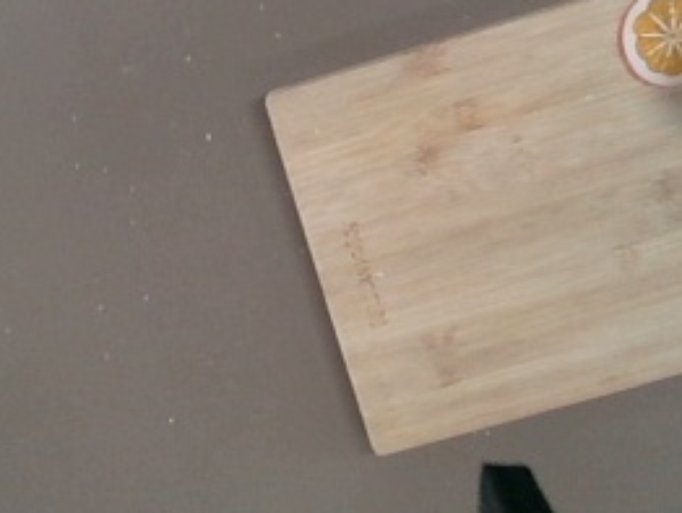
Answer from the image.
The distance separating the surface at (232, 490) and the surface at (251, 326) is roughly 4.4 in.
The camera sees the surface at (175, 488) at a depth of 26.3 in.
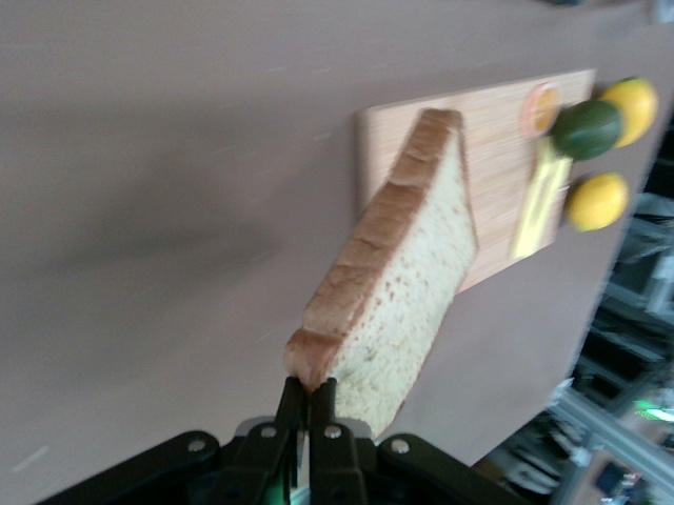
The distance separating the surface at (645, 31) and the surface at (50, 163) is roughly 27.3 in.
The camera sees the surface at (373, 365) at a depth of 6.9 in.
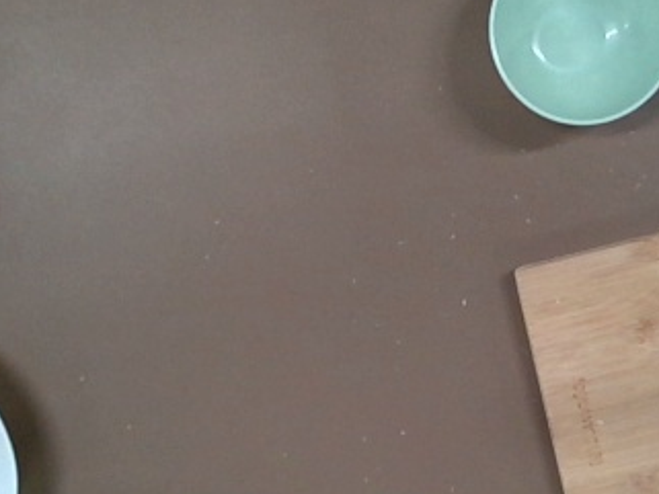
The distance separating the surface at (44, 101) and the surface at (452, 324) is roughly 13.0 in.
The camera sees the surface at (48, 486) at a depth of 24.6 in.
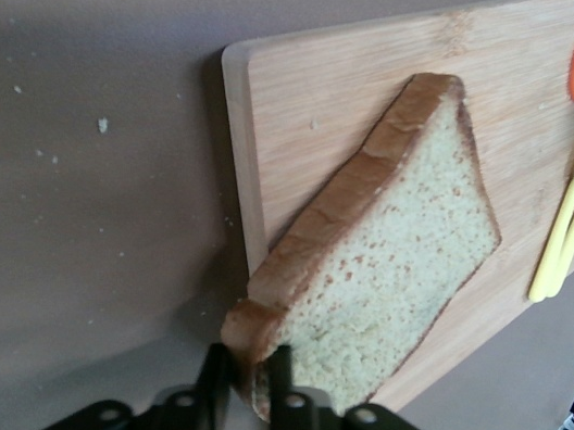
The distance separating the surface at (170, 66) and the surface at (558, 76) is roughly 8.5 in.
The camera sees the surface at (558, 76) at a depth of 9.2 in.
